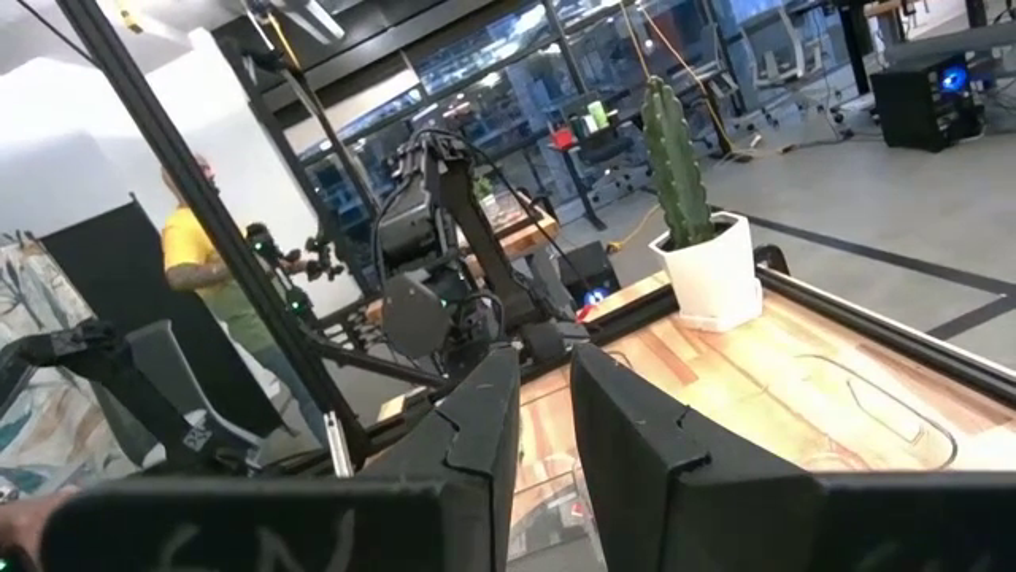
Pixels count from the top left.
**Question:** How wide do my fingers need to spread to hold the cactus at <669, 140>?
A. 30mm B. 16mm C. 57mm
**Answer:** C.

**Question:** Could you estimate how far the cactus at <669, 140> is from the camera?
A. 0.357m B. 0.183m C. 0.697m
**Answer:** C.

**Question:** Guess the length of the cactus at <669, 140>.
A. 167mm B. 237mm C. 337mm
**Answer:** B.

